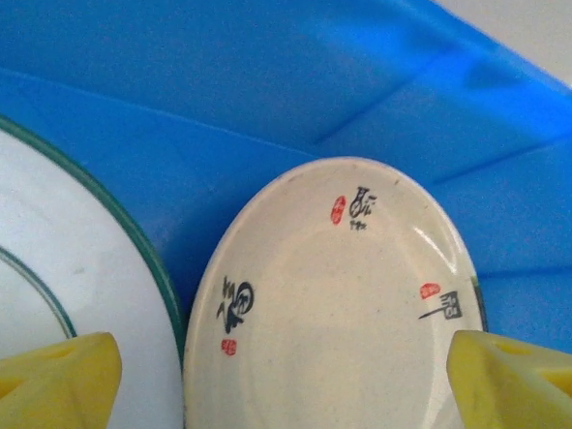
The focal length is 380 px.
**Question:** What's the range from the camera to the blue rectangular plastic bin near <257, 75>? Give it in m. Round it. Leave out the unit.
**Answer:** 0.14

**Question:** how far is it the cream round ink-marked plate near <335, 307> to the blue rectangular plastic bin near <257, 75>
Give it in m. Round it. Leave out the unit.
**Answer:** 0.10

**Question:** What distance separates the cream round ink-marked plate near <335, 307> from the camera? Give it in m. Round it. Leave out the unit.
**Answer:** 0.17

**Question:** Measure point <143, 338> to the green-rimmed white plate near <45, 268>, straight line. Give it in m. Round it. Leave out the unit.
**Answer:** 0.03

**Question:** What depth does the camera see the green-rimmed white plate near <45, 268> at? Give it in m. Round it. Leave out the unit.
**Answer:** 0.11

